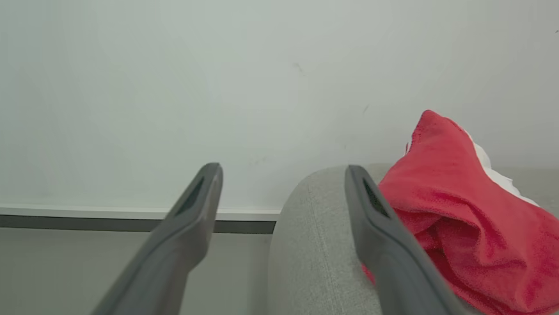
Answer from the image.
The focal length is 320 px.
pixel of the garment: column 474, row 244
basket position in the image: basket not found
